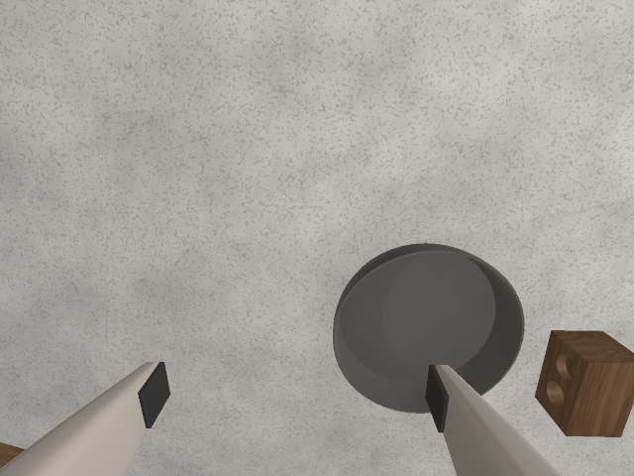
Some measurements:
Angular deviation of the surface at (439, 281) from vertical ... 90°
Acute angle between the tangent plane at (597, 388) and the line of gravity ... 90°
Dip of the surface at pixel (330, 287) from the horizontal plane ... 0°
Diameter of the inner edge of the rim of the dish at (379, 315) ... 12.6 centimetres
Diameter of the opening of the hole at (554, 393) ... 1.8 centimetres
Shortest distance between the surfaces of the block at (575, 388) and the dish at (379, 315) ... 4.0 centimetres
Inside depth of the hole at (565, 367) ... 0.7 centimetres
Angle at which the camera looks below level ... 72°
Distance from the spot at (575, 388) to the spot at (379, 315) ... 14.1 centimetres
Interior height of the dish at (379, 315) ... 2.7 centimetres
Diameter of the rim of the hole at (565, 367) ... 1.8 centimetres
